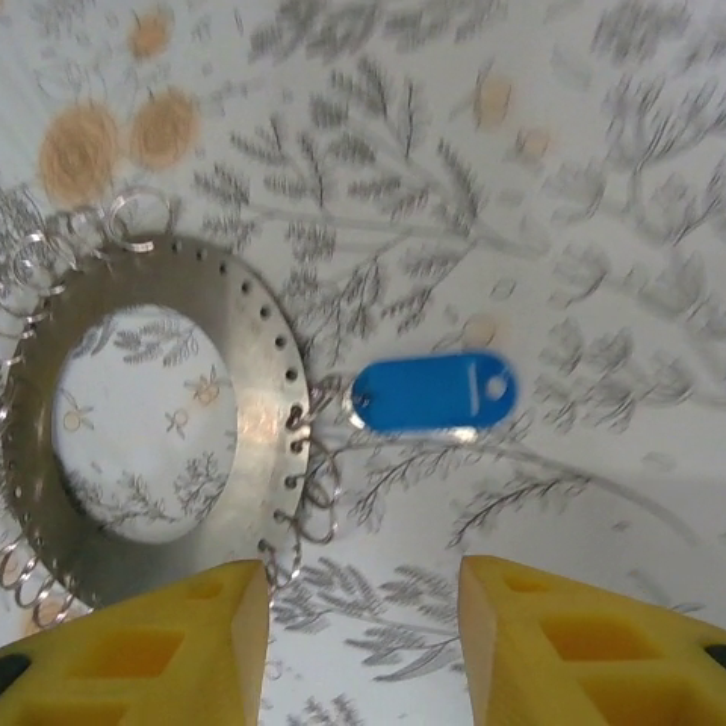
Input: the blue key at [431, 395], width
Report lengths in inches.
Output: approx. 0.9 inches
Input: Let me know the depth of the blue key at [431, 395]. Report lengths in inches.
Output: approx. 6.9 inches
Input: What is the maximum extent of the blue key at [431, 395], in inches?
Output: approx. 2.0 inches
